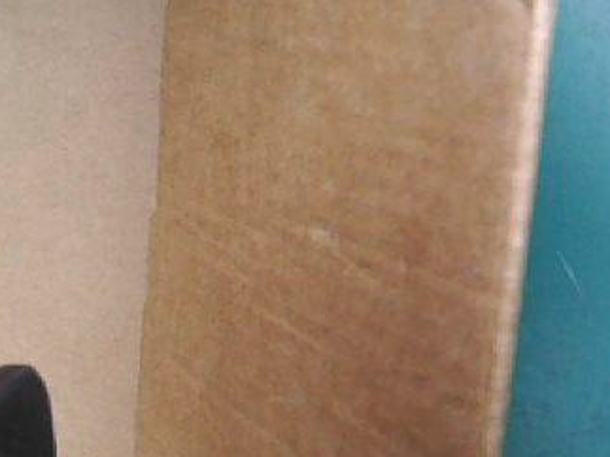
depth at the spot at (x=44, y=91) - 24.5 centimetres
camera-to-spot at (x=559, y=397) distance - 22.6 centimetres
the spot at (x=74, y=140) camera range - 24.6 centimetres
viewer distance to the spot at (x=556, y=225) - 21.9 centimetres
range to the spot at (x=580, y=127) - 21.4 centimetres
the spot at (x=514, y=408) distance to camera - 23.0 centimetres
